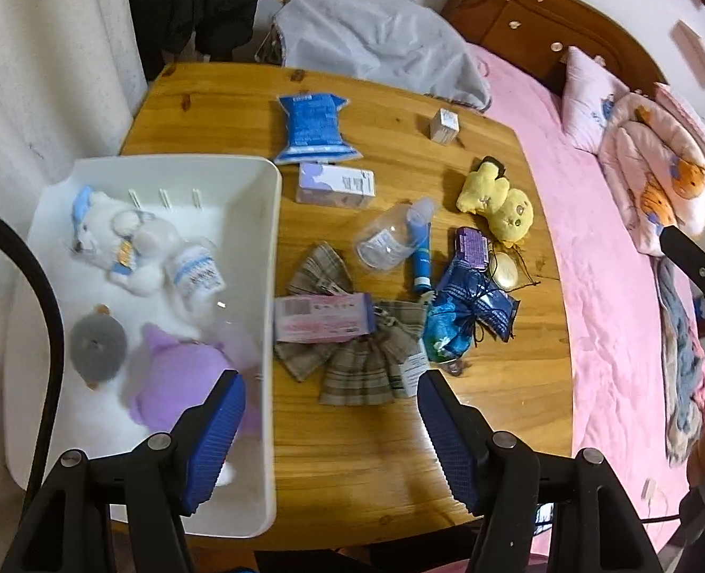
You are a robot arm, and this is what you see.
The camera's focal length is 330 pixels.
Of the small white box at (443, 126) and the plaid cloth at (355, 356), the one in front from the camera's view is the plaid cloth.
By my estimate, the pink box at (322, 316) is 29.0 centimetres from the camera.
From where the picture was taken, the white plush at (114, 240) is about 23.3 centimetres away.
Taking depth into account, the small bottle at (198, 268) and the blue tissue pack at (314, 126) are 21.0 centimetres apart.
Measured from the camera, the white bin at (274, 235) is 23.8 centimetres away.
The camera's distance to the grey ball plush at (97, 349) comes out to 23.4 centimetres.
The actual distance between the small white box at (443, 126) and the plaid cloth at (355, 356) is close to 33.4 centimetres.
